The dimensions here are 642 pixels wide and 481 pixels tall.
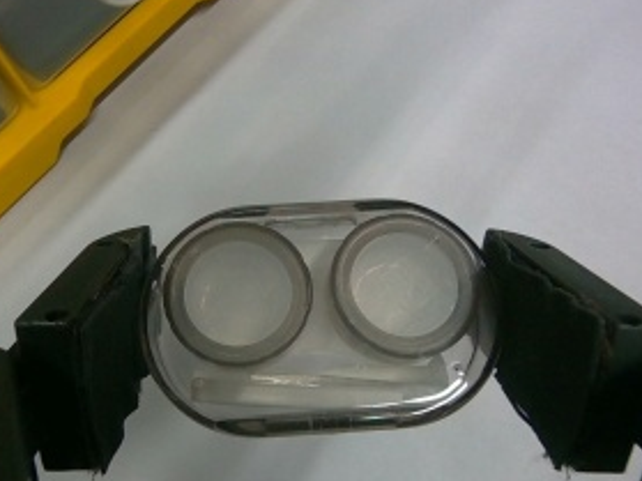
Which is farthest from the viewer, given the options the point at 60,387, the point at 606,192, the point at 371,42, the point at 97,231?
the point at 371,42

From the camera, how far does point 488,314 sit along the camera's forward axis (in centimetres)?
8.4

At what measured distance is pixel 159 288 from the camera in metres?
0.076

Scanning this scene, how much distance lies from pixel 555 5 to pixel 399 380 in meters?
0.275

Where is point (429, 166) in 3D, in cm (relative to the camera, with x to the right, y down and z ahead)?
(4.9, -3.4, 23.8)

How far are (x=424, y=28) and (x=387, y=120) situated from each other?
63 mm

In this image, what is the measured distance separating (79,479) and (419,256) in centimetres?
16.8

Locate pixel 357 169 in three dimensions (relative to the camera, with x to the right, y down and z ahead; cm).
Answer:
(1.6, -3.3, 23.5)

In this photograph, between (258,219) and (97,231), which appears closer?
(258,219)

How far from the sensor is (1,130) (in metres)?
0.202

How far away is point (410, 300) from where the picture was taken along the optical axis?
7.8 centimetres

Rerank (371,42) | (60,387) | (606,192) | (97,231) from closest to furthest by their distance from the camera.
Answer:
(60,387) → (97,231) → (606,192) → (371,42)

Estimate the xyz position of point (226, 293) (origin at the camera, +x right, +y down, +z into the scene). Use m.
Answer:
(-0.015, 0.008, 0.076)

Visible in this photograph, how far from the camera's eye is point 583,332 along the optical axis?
0.237ft

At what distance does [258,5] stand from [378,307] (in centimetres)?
24.1

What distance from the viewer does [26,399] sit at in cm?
6.4

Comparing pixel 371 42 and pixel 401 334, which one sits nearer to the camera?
pixel 401 334

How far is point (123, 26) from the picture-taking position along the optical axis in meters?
0.229

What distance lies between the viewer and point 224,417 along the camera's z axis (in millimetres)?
74

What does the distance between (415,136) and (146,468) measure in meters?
0.185

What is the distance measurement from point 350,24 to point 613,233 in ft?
0.533

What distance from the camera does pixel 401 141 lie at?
24.3 cm

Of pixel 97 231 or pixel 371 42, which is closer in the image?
pixel 97 231
